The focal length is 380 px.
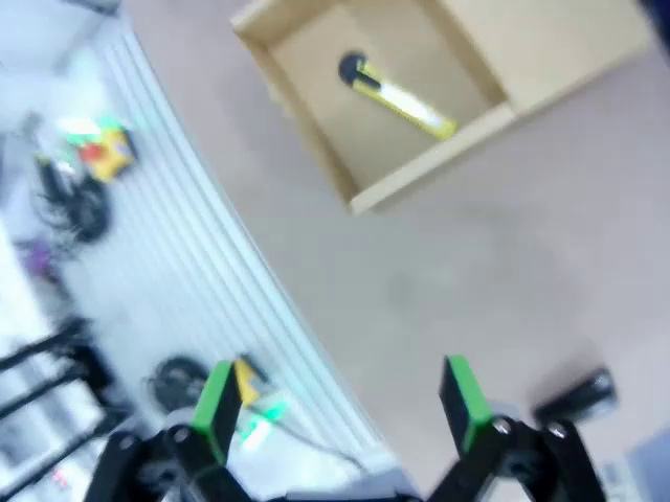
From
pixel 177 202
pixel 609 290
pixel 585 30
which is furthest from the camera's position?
pixel 177 202

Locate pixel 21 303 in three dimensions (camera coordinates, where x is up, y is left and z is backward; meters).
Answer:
(-0.114, 0.792, -0.714)

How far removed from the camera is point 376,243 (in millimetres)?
436

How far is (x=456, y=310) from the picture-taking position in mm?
427

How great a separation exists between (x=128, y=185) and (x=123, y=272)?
0.612ft

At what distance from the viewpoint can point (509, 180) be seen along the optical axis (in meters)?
0.379

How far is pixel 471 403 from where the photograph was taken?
10.8 centimetres

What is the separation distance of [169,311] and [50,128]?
1.774 feet

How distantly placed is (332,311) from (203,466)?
0.391 metres

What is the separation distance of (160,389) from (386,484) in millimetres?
507

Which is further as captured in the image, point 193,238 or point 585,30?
point 193,238

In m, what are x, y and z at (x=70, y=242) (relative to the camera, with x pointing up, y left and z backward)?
(0.037, 0.596, -0.707)

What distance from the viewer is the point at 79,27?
694 mm

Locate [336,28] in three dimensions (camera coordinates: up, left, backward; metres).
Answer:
(0.270, -0.001, -0.389)

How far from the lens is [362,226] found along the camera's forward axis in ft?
1.429

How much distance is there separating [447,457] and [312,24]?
1.961ft

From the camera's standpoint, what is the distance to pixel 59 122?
673mm

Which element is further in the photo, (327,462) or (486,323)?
(327,462)

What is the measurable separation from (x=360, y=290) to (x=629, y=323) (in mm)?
351

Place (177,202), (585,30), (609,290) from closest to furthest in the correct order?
1. (585,30)
2. (609,290)
3. (177,202)

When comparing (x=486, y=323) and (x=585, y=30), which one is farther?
(x=486, y=323)

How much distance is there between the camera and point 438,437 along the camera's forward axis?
0.468 m

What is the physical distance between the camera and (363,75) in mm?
388
